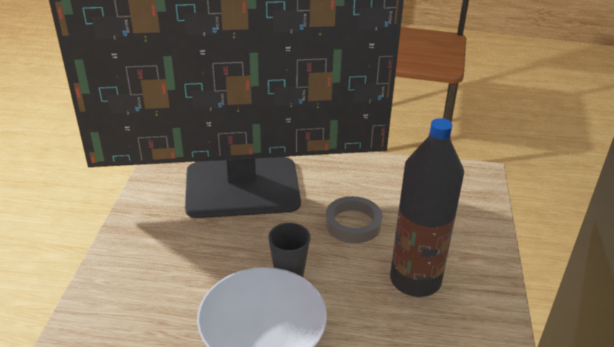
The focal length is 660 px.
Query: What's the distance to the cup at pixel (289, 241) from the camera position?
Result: 110.8 centimetres or so.
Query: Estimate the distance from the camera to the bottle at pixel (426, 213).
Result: The camera is 97.7 centimetres from the bottle at pixel (426, 213).
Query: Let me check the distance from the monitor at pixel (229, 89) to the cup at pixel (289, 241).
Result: About 28.9 centimetres.
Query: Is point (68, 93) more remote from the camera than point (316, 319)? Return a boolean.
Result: true
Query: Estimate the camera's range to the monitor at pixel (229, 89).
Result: Maybe 116.2 centimetres.
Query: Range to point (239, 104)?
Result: 118.3 centimetres from the camera.
